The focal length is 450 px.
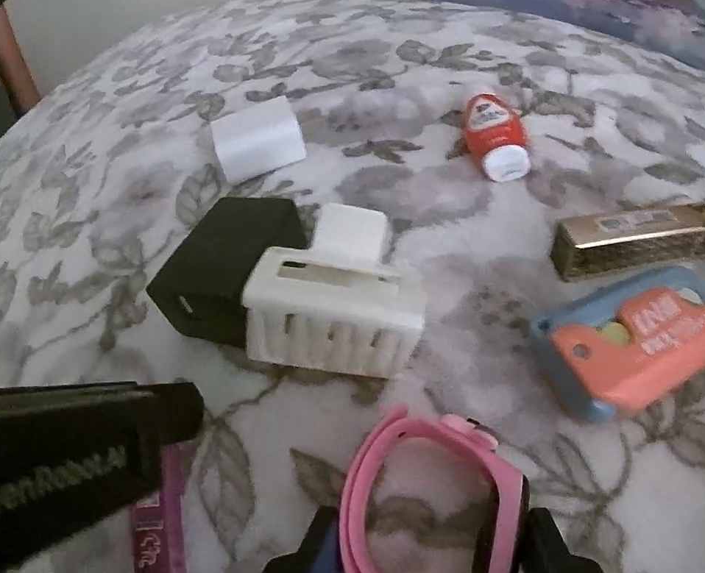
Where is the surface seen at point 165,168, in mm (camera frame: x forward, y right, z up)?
(257, -115, 77)

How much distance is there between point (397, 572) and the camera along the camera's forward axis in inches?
4.21

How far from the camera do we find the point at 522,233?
0.176m

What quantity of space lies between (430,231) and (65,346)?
17.7 centimetres

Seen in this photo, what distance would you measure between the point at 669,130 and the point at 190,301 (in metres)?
0.270

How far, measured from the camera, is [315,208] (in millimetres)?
204

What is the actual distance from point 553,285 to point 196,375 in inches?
5.40

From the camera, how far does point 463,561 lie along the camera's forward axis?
105 millimetres

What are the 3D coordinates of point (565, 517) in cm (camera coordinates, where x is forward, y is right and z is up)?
(10.7, 6.1, -6.5)

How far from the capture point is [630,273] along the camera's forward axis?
15.6 centimetres

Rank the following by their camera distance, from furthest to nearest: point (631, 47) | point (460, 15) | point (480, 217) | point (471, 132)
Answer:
point (460, 15)
point (631, 47)
point (471, 132)
point (480, 217)

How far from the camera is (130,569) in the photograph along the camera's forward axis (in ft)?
0.390

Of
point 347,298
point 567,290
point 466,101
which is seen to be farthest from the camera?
point 466,101

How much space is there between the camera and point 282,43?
0.366 metres

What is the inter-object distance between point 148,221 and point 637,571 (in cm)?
26.4

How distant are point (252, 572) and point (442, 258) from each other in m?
0.130

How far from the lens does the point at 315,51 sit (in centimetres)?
33.7

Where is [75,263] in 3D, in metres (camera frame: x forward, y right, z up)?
(0.225, -0.158, 0.023)

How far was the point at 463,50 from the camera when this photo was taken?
0.985 ft

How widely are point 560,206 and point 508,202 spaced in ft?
0.076

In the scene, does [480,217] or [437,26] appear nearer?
[480,217]

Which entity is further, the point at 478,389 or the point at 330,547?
the point at 478,389

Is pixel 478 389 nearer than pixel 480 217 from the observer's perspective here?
Yes
